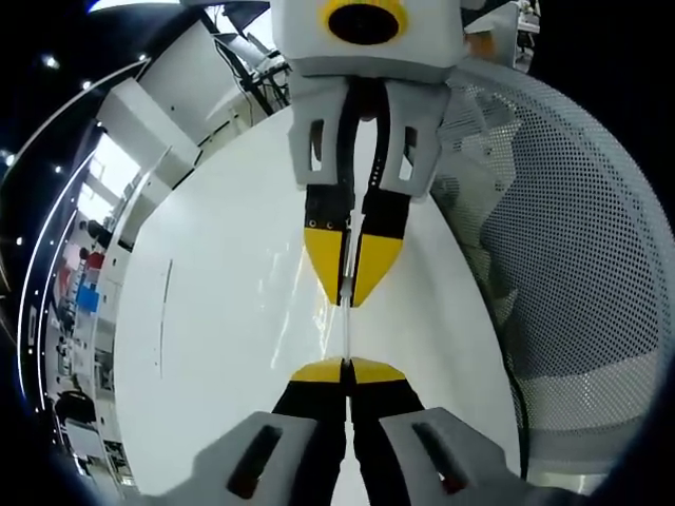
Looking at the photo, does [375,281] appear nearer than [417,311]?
Yes

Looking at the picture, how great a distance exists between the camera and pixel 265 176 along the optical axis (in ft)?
1.418

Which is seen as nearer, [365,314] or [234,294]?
[365,314]

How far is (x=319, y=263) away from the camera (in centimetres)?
13.4

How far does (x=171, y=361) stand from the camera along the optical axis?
0.315 metres

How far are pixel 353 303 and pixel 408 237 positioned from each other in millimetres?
137

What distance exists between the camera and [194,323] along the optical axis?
0.329m

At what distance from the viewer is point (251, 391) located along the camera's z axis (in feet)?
0.767

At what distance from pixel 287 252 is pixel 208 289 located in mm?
182

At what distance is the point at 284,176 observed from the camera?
0.401 metres

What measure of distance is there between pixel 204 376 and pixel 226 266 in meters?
0.197

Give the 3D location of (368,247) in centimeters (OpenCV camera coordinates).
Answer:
(1.4, -0.4, 12.6)

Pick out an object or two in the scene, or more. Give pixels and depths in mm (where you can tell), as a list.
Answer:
- white table (211, 316): 317 mm
- grey mesh office chair (570, 242)
- clear plastic zip bag (346, 332)

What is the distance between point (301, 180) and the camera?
12.1cm

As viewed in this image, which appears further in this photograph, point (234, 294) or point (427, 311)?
point (234, 294)

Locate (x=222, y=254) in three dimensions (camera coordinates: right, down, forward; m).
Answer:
(-0.226, 0.000, 0.373)

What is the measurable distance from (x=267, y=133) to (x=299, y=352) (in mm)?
587

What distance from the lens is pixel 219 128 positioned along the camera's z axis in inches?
136.07
